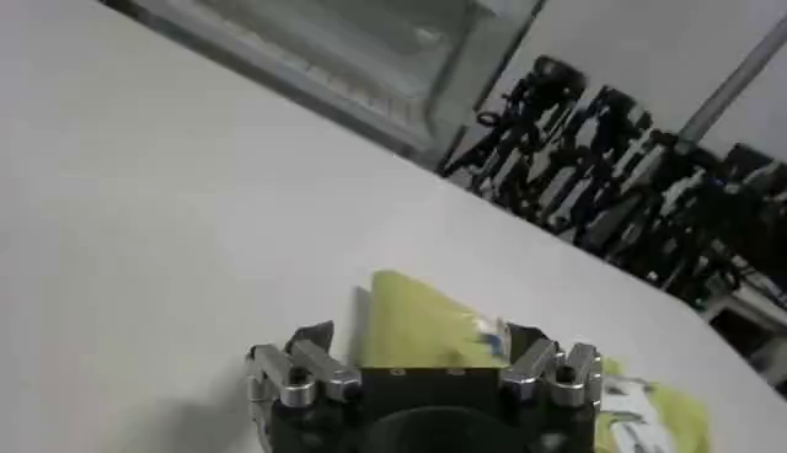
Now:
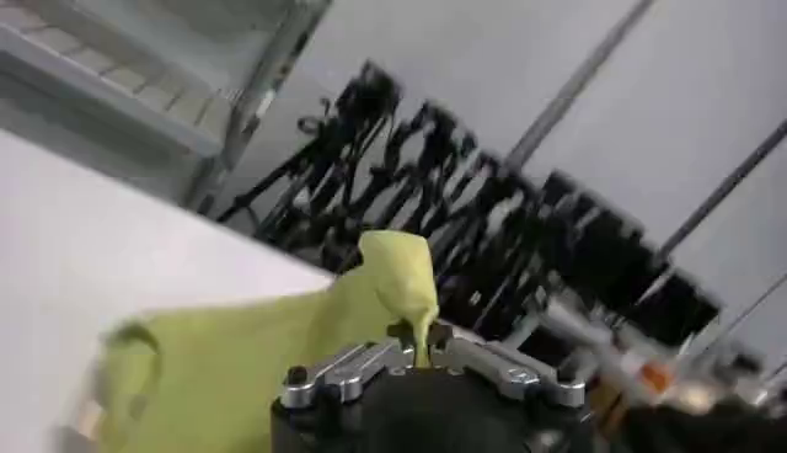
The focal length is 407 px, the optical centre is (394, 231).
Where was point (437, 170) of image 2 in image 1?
[610, 150]
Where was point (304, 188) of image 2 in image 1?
[489, 175]
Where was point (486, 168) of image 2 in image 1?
[659, 145]
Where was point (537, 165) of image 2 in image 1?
[716, 140]
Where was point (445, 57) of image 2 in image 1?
[611, 38]
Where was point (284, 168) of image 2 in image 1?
[460, 161]
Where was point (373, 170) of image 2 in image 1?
[551, 154]
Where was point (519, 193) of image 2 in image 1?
[702, 169]
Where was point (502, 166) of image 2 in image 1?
[677, 143]
